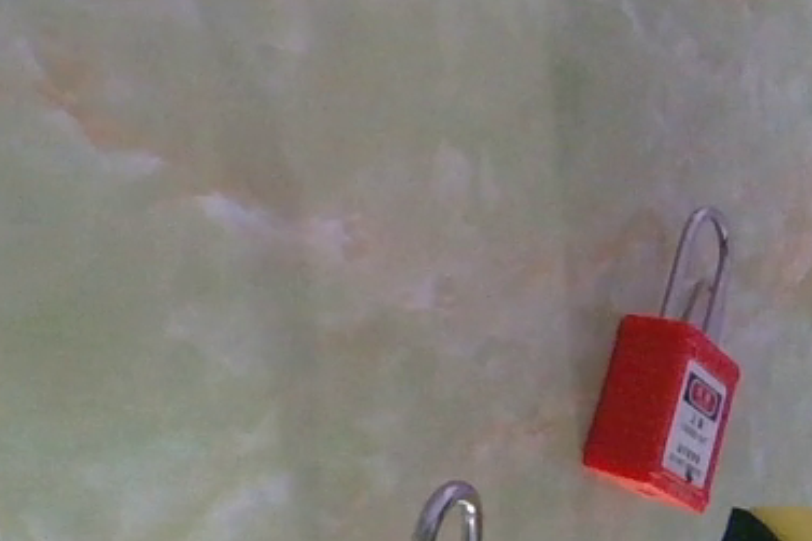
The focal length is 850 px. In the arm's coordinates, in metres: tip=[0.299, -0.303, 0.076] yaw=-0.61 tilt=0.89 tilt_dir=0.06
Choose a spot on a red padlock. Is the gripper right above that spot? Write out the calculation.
Red padlock: at (658, 425)
Spot straight below the gripper: (108, 408)
Error right in the picture ≈ 0.146 m
Error up in the picture ≈ -0.021 m
Picture right, in the arm's axes = (cos(yaw), sin(yaw)) = (cos(-0.61), sin(-0.61)) = (0.820, -0.573)
Picture up, in the arm's axes = (-sin(yaw), cos(yaw)) = (0.573, 0.820)
Move = error right * picture right + error up * picture up = 0.146 * (0.820, -0.573) + (-0.021) * (0.573, 0.820) = (0.108, -0.101) m
Target = tip + move = (0.299, -0.303) + (0.108, -0.101) = (0.407, -0.404) m
Distance to move = sqrt(0.108^2 + (-0.101)^2) = 0.148 m
Lined up (within 0.02 m)? 0.148 >= 0.02, so no
